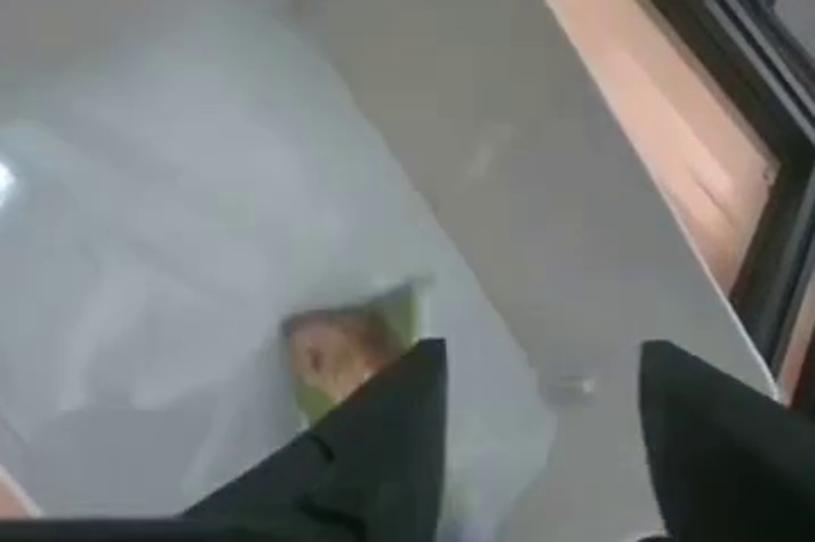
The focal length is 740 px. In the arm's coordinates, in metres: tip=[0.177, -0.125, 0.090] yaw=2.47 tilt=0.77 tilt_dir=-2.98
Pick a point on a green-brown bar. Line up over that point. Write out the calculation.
Green-brown bar: pixel (342, 349)
Going straight down, the gripper lands at: (291, 371)
Offset right in the image ≈ 0.015 m
Offset up in the image ≈ 0.007 m
Image right, in the arm's axes = (cos(yaw), sin(yaw)) = (cos(2.47), sin(2.47)) = (-0.783, 0.622)
Image up, in the arm's axes = (-sin(yaw), cos(yaw)) = (-0.622, -0.783)
Move = offset right · image right + offset up · image up = 0.015 · (-0.783, 0.622) + 0.007 · (-0.622, -0.783) = (-0.016, 0.004) m
Target = tip + move = (0.177, -0.125) + (-0.016, 0.004) = (0.161, -0.121) m
Length of the move = √((-0.016)² + 0.004²) = 0.016 m
Lined up before moving (within 0.02 m)? 0.016 < 0.02, so yes
